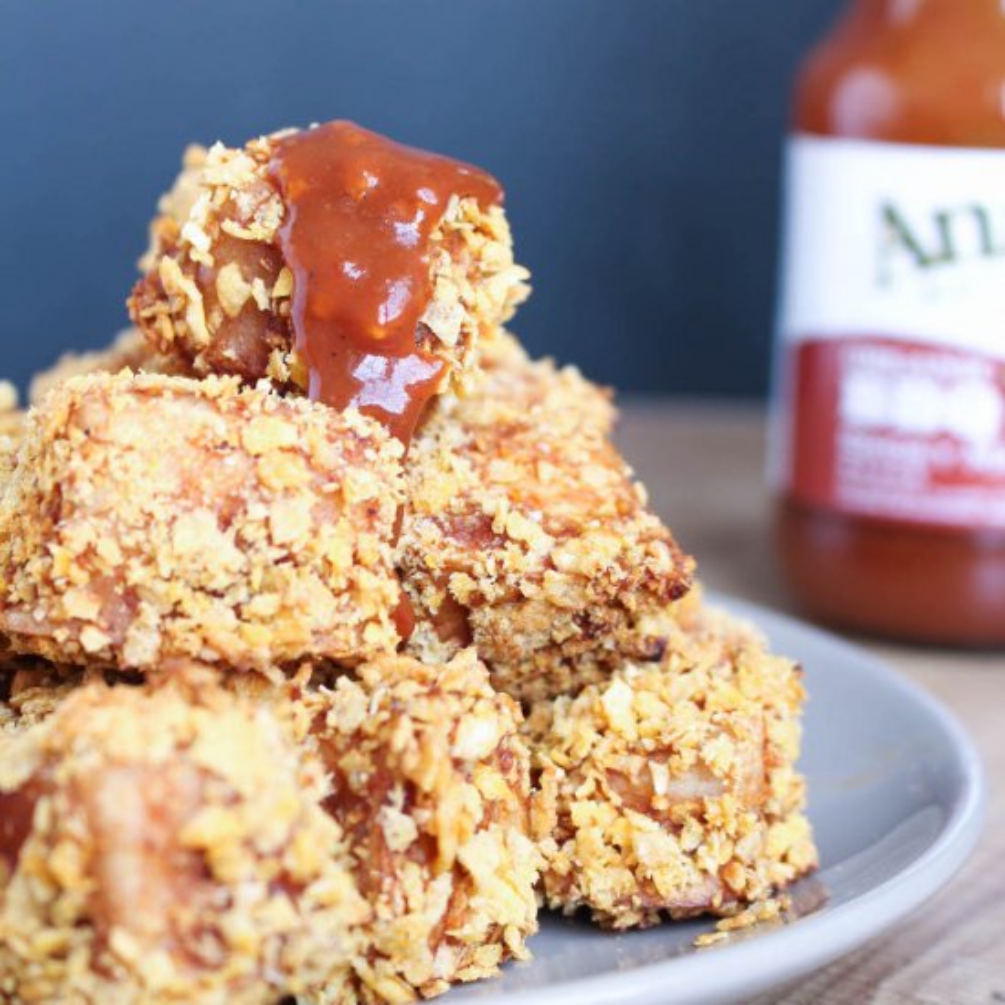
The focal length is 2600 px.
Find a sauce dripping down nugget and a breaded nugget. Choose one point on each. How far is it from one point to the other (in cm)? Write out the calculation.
Sauce dripping down nugget: at (366, 264), depth ≈ 27.0 cm
Breaded nugget: at (254, 282), depth ≈ 27.5 cm
Difference across the image ≈ 1.2 cm
Depth difference = 27.5 - 27.0 = 0.5 cm
Total distance = sqrt(difference across the image^2 + depth difference^2) = sqrt(1.2^2 + 0.5^2) = 1.3 cm
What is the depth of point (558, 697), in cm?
28.7
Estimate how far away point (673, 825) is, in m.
0.275
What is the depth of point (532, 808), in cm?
27.3
